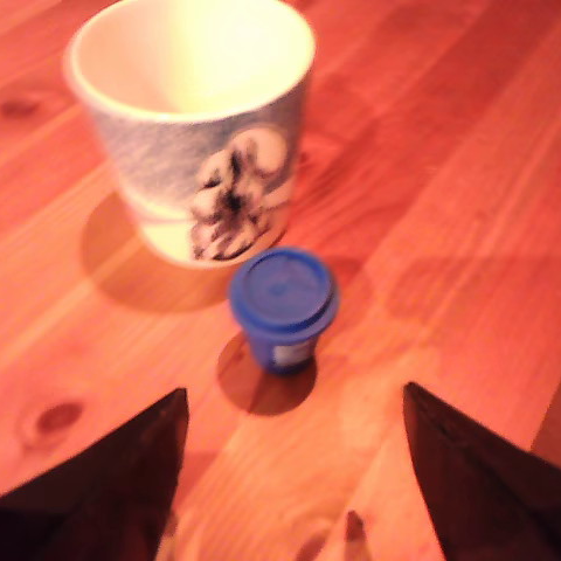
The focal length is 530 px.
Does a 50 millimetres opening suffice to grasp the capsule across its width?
Yes

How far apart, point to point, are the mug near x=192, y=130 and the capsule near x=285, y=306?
About 62 millimetres, straight-line.

